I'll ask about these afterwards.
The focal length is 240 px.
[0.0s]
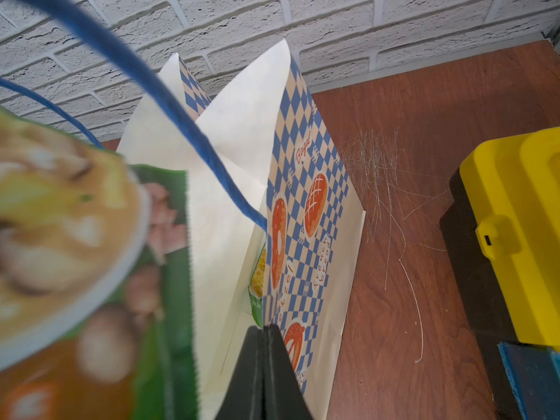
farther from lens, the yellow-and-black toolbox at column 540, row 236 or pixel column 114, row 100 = Pixel column 114, row 100.
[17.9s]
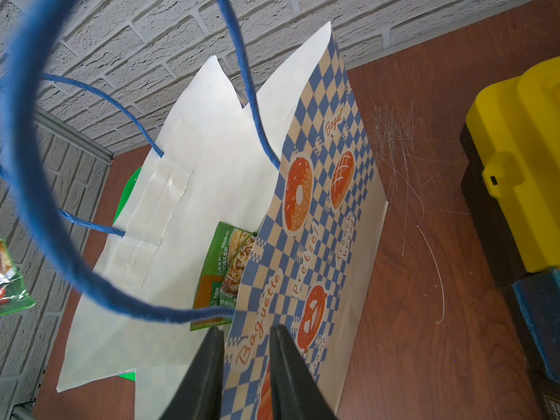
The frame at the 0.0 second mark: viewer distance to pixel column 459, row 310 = 30.3 cm.
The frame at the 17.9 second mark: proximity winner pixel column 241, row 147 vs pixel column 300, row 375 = Pixel column 300, row 375.
